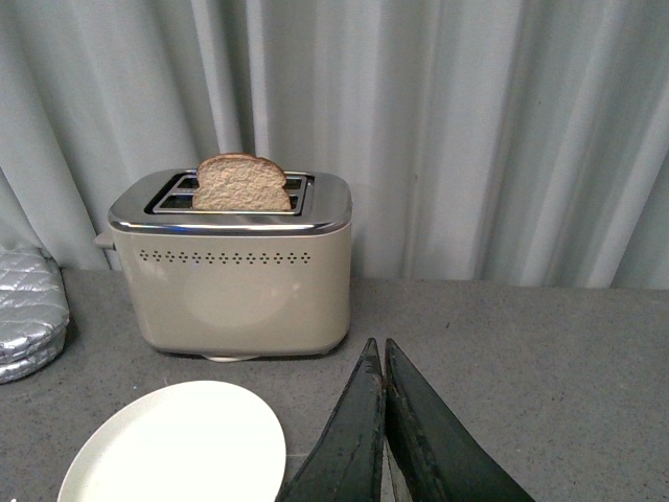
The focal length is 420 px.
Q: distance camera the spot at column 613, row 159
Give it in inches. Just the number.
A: 22.4
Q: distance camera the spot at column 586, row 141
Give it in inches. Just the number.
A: 21.1
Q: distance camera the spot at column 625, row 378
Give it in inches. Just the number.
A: 18.7
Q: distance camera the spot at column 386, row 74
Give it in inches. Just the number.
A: 20.0
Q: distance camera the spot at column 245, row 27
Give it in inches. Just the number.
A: 20.3
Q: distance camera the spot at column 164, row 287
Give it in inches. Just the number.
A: 17.0
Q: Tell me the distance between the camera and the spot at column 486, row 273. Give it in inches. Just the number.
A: 27.0
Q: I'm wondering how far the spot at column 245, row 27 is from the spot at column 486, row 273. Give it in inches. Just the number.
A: 20.0
